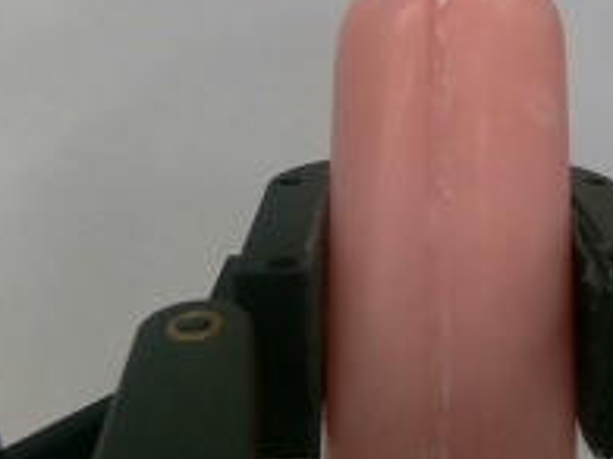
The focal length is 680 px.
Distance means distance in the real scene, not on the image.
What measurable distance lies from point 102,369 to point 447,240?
0.124 m

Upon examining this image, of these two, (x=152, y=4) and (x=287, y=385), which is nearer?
(x=287, y=385)

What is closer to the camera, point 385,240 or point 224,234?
point 385,240

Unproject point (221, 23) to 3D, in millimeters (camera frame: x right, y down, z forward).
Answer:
(-24, -59, 200)

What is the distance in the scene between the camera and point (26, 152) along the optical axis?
190 millimetres

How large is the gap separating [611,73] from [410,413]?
0.158 meters

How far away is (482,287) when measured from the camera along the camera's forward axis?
0.231 ft

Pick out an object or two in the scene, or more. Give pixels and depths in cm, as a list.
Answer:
- pink sausage (451,284): 7.0 cm

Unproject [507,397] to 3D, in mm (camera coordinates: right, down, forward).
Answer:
(21, 17, 68)

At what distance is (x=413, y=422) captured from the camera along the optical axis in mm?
69

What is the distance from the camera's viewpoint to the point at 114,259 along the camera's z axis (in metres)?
0.181

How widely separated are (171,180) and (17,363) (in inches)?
2.28

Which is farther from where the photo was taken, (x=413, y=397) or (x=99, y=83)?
(x=99, y=83)

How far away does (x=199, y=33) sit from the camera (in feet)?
0.655

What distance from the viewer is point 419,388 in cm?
6.9

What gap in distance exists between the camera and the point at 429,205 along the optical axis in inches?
2.83

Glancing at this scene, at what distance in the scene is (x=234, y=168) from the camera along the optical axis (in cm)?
18.7

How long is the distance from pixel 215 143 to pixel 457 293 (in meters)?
0.129
